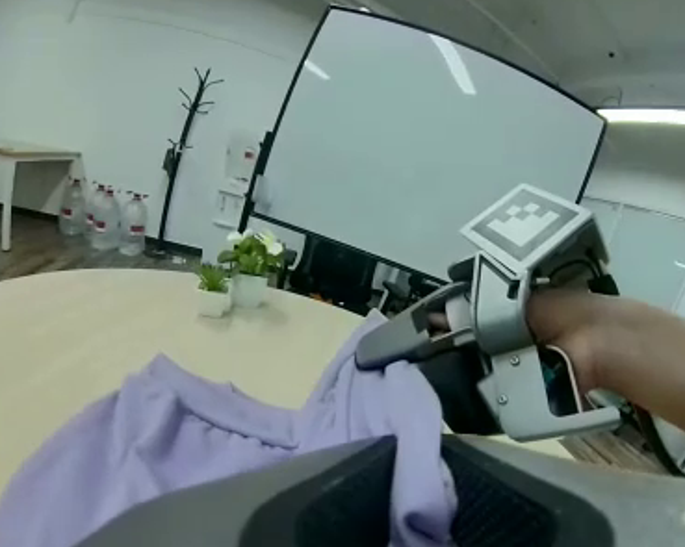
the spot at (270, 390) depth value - 34.3cm
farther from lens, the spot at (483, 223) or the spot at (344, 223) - the spot at (344, 223)
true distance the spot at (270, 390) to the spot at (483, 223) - 31.3cm
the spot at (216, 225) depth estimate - 267.9cm
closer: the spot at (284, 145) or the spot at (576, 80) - the spot at (284, 145)
